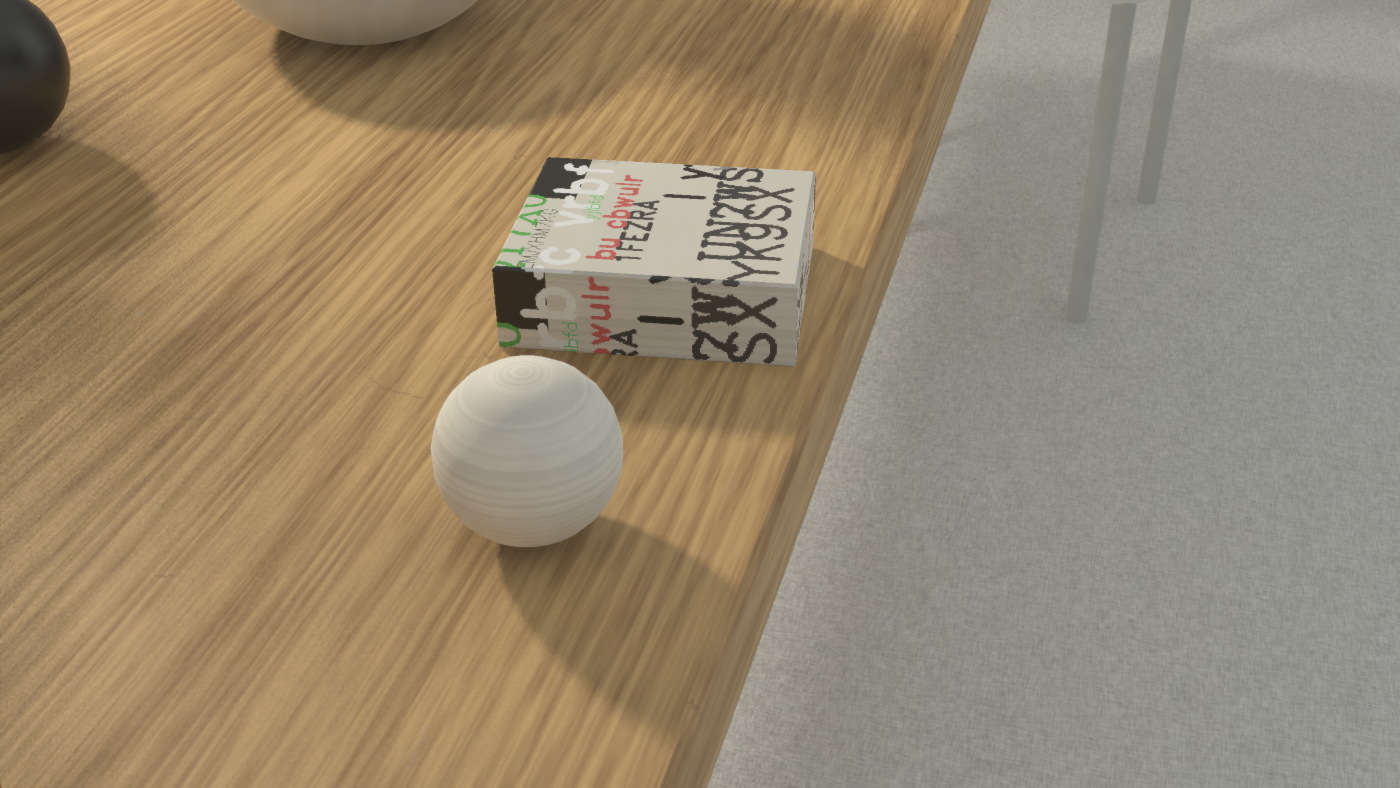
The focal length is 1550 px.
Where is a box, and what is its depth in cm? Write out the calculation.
Location: (659, 262)
Opposite edges: (502, 248), (808, 269)
Size in pixels = sqrt((808 - 502)^2 + (269 - 248)^2) = 307 px
Real size: about 8.2 cm
Depth = focal length * real size / size in pixels = 1550 * 8.2 / 307 = 41.4 cm
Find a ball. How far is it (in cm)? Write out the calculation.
Location: (527, 451)
Opposite edges: (431, 451), (622, 451)
Size in pixels = 622 - 431 = 191 px
Real size: about 4.1 cm
Depth = focal length * real size / size in pixels = 1550 * 4.1 / 191 = 33.3 cm
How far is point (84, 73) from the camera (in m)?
0.59
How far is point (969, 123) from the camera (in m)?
2.56
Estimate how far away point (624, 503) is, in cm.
36.7
